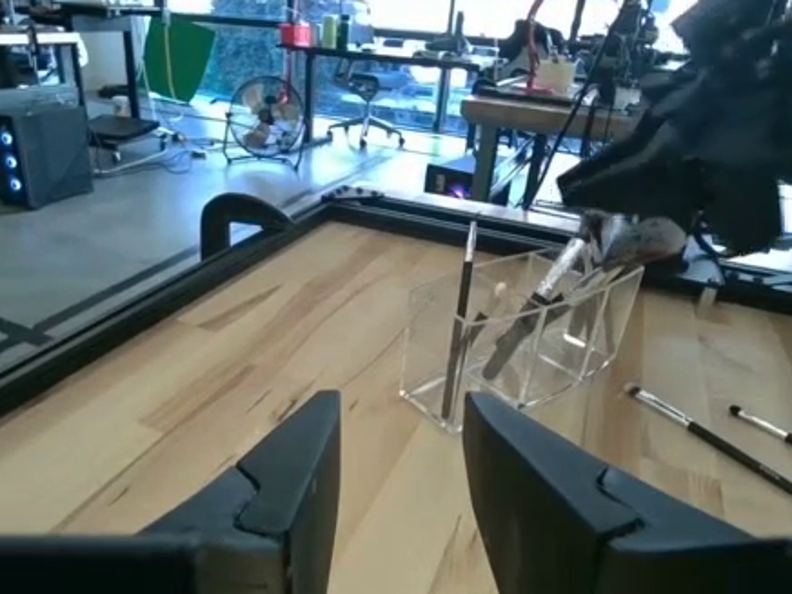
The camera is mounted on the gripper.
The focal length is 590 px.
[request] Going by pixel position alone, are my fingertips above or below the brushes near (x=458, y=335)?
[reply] Below.
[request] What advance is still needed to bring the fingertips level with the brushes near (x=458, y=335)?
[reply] 230 mm.
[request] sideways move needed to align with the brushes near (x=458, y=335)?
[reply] Right by 52 mm.
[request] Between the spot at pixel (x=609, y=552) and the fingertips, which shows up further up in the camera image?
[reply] The fingertips.
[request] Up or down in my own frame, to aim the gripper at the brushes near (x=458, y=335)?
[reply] Down.
